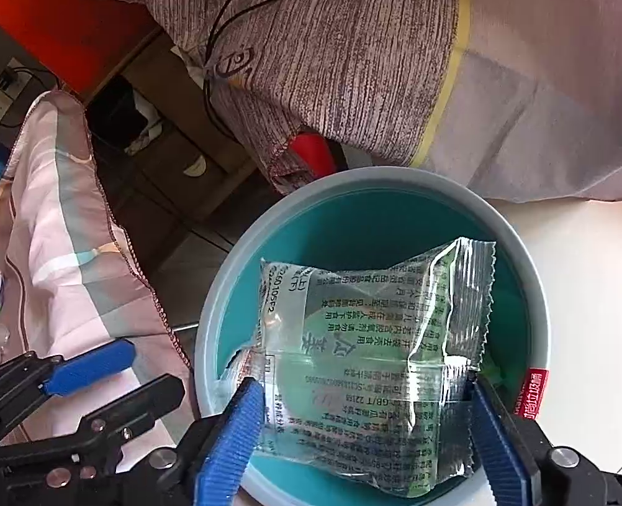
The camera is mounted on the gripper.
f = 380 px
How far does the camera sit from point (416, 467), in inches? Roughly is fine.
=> 4
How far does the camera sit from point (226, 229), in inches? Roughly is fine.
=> 35
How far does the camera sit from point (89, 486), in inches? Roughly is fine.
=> 3
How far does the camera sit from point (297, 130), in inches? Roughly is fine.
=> 11
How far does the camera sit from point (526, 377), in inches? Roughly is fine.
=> 6
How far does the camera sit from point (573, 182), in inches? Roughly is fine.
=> 13
